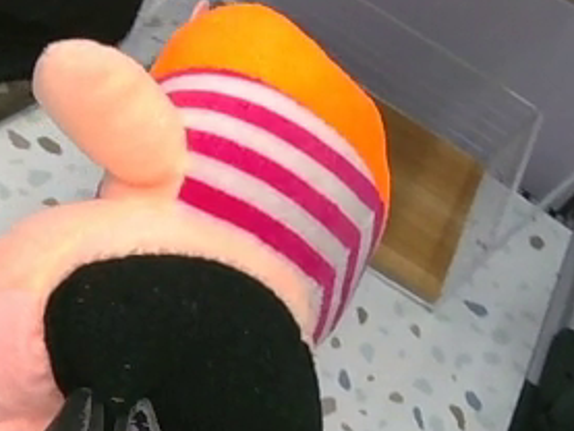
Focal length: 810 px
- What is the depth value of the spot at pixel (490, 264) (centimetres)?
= 70.8
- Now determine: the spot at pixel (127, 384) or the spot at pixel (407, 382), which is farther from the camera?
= spot at pixel (407, 382)
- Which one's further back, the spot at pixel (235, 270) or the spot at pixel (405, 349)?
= spot at pixel (405, 349)
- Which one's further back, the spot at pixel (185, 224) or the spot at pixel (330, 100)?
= spot at pixel (330, 100)
